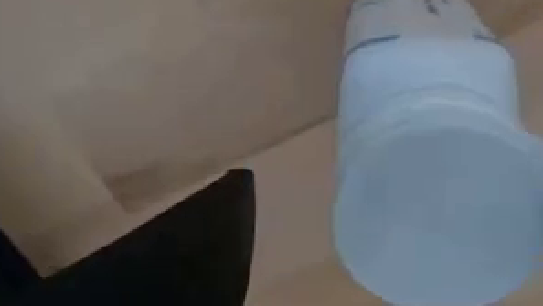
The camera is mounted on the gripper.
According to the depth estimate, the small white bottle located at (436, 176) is 9.9 cm from the camera.
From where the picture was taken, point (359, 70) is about 11.9 cm away.
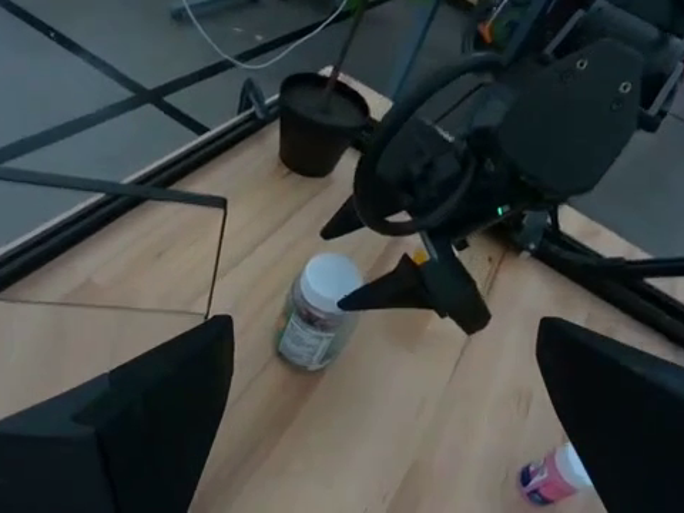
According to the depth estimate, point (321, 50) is 276.9 cm from the camera.
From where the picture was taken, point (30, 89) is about 183.4 cm away.
